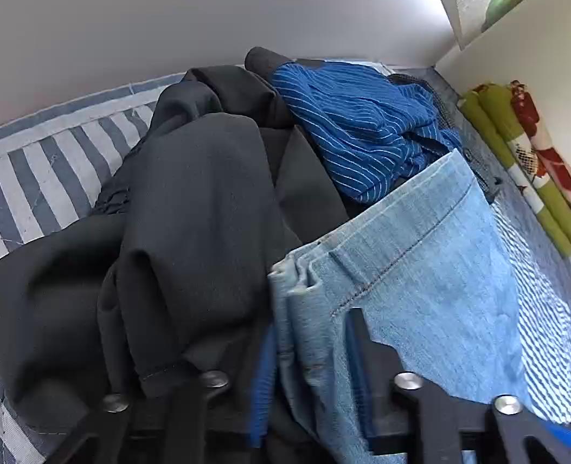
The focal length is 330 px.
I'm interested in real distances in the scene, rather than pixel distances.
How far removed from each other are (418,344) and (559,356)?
556mm

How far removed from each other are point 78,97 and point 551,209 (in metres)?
1.53

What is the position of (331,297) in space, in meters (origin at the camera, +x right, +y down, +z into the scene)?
(0.015, 0.021, 0.107)

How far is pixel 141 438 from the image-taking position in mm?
53

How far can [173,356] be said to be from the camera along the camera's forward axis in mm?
88

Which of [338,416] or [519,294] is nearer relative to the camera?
[338,416]

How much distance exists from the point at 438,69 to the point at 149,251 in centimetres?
172.9

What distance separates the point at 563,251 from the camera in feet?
3.59

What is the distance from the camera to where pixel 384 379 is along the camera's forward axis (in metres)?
0.07

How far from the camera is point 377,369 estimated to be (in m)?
0.07

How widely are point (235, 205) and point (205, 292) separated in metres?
0.03

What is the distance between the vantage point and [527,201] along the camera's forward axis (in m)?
1.13

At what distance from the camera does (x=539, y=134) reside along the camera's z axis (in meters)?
1.00

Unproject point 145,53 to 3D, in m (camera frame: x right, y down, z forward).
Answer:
(-0.101, -0.122, 0.195)

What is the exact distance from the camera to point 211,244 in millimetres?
96

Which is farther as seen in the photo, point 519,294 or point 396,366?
point 519,294

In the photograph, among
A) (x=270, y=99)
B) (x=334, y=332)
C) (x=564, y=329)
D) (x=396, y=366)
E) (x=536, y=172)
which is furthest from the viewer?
(x=536, y=172)

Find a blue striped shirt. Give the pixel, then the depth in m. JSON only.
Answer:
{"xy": [355, 129], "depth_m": 0.184}
